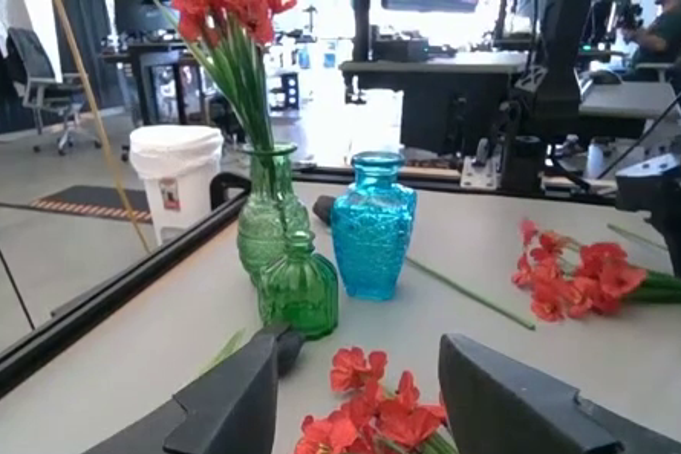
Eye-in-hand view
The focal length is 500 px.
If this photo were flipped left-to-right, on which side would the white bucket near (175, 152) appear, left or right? right
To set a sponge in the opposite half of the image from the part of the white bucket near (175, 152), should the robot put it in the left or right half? right
